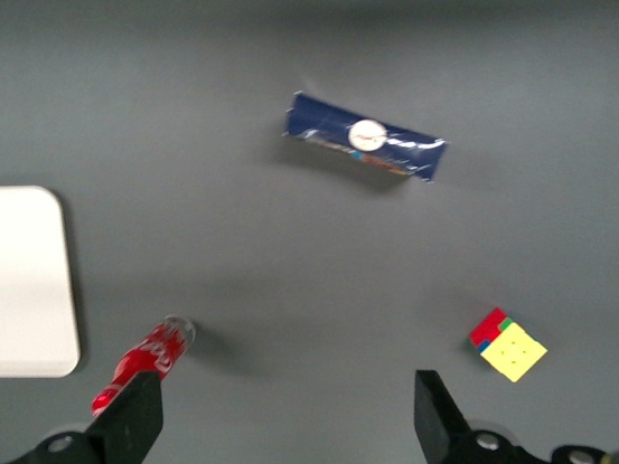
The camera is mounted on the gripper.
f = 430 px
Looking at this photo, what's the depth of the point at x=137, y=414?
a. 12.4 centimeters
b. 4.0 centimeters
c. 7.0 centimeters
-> a. 12.4 centimeters
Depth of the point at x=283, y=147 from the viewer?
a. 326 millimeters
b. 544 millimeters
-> b. 544 millimeters
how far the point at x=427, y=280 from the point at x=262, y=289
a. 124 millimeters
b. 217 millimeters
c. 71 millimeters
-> b. 217 millimeters
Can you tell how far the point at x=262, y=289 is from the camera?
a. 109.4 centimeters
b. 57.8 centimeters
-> b. 57.8 centimeters
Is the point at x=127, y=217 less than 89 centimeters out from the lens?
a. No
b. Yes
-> b. Yes
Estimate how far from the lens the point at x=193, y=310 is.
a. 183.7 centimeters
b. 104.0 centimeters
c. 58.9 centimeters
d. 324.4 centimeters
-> c. 58.9 centimeters
